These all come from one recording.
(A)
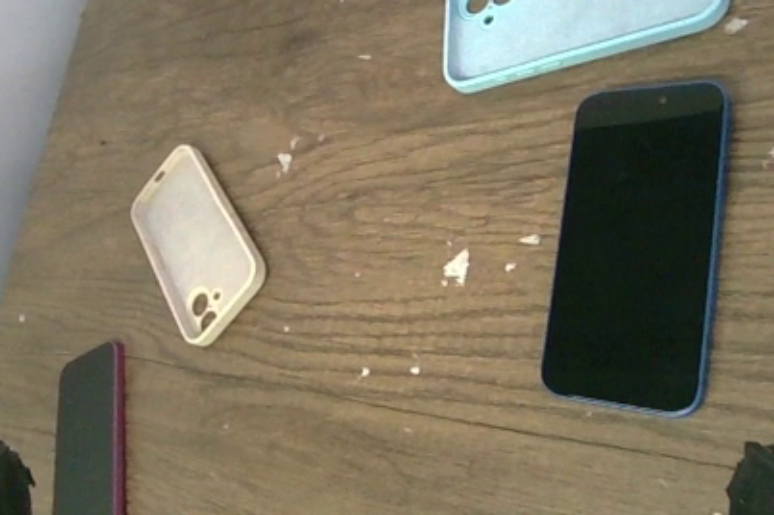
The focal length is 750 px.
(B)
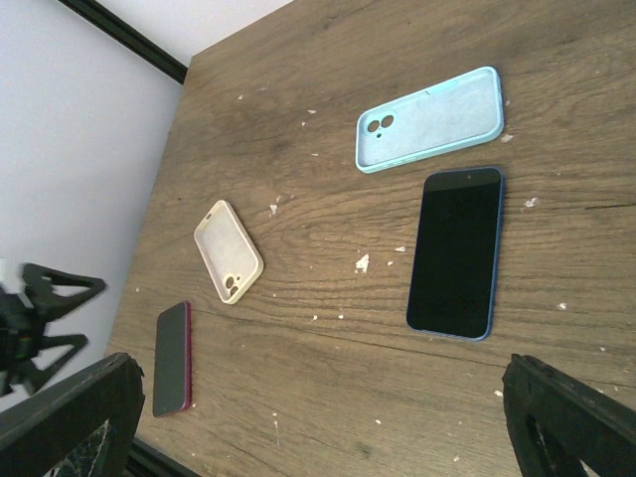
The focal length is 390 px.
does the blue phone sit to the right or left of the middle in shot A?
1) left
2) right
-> 2)
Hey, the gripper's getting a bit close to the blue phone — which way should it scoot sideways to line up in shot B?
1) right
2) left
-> 1)
